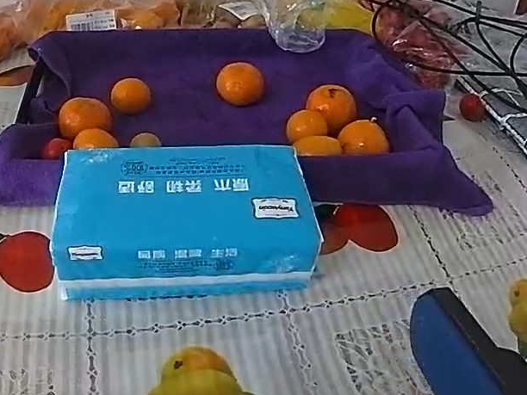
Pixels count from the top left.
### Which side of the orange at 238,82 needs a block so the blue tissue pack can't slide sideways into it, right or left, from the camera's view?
left

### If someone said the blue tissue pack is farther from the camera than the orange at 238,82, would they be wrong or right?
wrong

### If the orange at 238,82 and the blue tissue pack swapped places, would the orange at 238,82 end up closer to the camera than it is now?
yes

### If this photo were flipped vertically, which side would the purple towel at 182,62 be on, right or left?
left

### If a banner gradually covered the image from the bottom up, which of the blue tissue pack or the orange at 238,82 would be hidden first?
the blue tissue pack

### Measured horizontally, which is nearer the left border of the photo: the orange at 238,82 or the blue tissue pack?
the blue tissue pack

